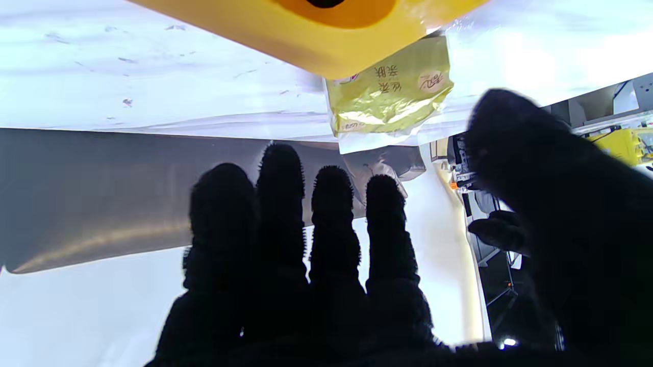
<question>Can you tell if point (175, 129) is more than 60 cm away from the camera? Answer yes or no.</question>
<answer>no</answer>
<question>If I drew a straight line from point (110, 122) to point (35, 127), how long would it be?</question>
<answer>approx. 8.4 cm</answer>
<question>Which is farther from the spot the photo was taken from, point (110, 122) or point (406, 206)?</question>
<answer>point (406, 206)</answer>
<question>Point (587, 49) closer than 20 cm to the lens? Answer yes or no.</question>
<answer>no</answer>
